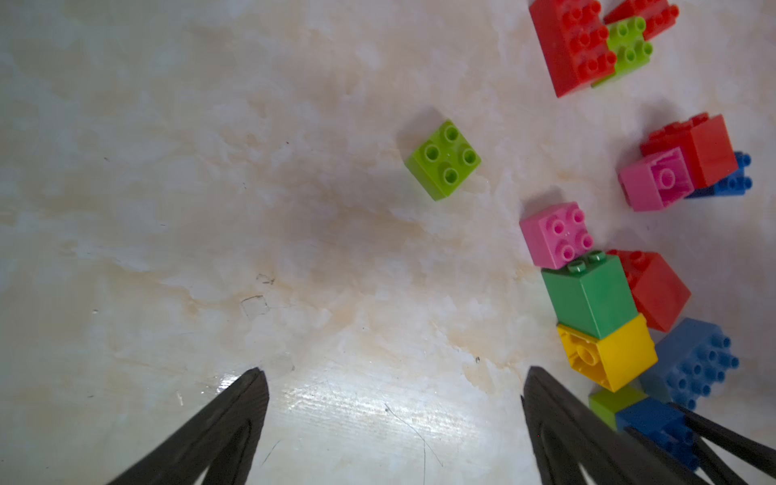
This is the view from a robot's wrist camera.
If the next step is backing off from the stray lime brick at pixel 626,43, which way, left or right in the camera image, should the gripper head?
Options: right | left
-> left
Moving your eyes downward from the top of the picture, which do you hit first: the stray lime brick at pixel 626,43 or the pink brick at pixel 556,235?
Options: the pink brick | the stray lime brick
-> the stray lime brick
